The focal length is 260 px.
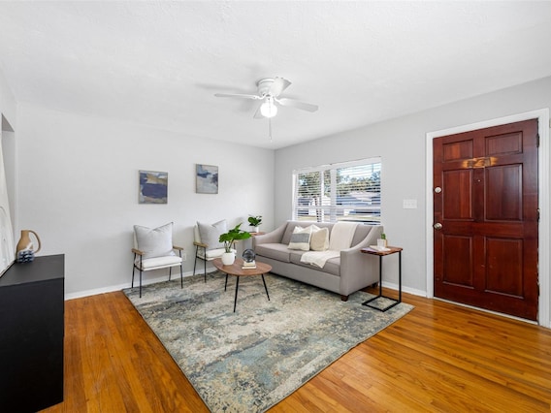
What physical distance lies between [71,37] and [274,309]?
10.2 ft

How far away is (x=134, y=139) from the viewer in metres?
4.01

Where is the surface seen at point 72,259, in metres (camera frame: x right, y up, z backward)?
(-2.74, -0.71, -3.52)

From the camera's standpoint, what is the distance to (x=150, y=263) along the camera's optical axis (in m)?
3.53

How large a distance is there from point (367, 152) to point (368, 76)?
1.73m

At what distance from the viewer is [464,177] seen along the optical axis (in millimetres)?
3109

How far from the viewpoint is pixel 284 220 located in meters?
5.60

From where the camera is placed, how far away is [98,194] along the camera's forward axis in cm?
372

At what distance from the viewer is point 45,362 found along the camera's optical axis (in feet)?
5.32

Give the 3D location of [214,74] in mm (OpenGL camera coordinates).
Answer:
(-579, 1268, -2482)

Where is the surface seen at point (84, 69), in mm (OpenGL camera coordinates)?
(-1764, 1271, -2414)

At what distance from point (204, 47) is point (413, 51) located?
1714 mm

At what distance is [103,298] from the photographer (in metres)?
3.50

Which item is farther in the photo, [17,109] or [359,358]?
[17,109]

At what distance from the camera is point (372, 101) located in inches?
123

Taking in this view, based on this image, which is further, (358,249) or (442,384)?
(358,249)

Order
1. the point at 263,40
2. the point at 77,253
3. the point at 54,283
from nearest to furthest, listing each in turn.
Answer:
the point at 54,283
the point at 263,40
the point at 77,253

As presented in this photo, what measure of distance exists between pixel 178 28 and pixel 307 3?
926 millimetres

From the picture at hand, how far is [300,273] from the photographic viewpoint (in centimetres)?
384

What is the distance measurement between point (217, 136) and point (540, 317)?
491 cm

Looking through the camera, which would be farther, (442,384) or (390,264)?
(390,264)

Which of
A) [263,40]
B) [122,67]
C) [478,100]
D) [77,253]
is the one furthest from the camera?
[77,253]

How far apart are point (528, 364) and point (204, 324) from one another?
2791 mm
